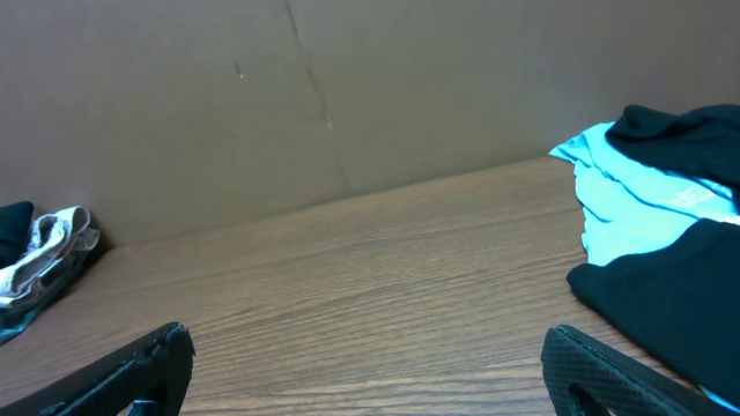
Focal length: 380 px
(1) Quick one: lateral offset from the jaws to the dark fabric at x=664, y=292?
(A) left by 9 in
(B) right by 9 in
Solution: B
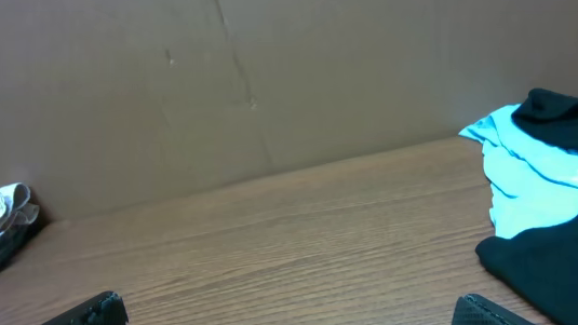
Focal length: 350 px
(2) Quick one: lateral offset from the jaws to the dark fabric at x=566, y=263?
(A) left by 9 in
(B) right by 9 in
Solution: B
